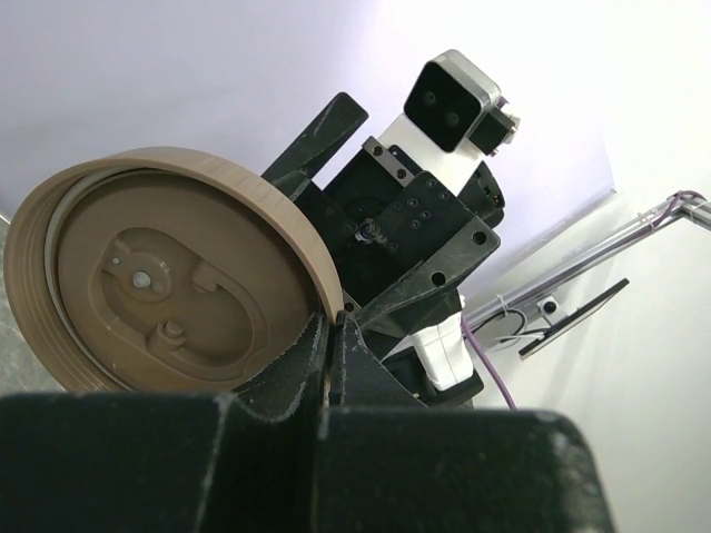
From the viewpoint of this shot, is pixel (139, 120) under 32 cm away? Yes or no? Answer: No.
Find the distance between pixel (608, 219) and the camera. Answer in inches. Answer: 33.8 in.
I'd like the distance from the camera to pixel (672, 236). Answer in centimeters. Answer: 94.6 cm.
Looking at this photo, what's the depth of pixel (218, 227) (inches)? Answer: 5.5 in.
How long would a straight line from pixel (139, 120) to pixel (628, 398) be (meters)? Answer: 1.337 m.
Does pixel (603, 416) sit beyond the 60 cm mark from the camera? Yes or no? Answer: Yes.
